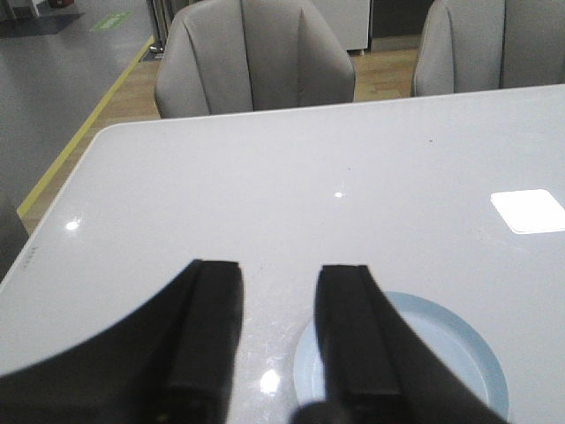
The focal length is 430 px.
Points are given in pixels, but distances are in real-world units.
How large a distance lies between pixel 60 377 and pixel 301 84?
1088 millimetres

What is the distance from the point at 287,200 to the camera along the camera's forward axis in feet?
2.091

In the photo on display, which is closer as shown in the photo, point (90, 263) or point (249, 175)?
point (90, 263)

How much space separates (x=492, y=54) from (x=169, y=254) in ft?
2.905

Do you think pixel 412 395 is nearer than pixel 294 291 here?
Yes

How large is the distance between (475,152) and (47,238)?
65.9 cm

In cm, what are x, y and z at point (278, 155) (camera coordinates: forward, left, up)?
(74.1, 0.8, 6.2)

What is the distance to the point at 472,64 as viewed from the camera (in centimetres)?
102.2

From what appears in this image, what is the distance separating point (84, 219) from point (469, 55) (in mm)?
890

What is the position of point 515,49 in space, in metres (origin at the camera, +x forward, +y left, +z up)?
(1.019, -0.541, 0.332)

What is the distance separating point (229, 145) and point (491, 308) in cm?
49.7

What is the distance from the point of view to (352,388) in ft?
0.230

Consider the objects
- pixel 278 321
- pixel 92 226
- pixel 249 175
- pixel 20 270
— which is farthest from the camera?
pixel 249 175

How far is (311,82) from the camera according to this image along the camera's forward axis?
1.091 m

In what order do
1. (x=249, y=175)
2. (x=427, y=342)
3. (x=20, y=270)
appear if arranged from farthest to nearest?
(x=249, y=175)
(x=20, y=270)
(x=427, y=342)

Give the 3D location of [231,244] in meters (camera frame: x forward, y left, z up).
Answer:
(0.572, 0.068, -0.069)

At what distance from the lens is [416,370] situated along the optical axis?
0.075 metres

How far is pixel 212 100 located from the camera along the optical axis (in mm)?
1109

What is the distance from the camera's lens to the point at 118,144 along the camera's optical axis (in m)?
0.815

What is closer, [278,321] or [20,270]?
[278,321]

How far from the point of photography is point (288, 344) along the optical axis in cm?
44.3

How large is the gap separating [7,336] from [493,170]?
0.677 metres

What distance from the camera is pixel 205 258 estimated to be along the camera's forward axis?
1.819 feet
